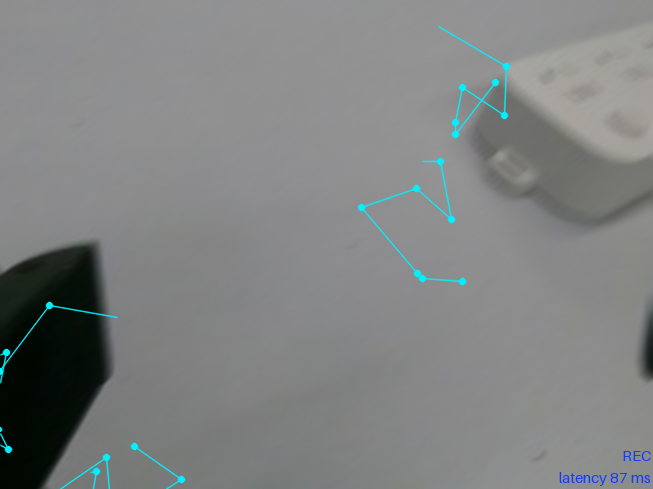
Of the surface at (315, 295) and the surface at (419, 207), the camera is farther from the surface at (419, 207).
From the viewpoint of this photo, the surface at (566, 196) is 24.3 cm away.
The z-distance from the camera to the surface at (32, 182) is 20.8 cm.
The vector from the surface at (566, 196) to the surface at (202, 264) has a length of 14.4 cm.
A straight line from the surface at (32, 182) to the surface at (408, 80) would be 17.6 cm long.
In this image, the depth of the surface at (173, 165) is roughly 22.7 cm.
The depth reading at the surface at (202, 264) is 19.8 cm.
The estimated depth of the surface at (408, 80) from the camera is 29.6 cm.
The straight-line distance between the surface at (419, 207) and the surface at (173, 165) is 9.4 cm.
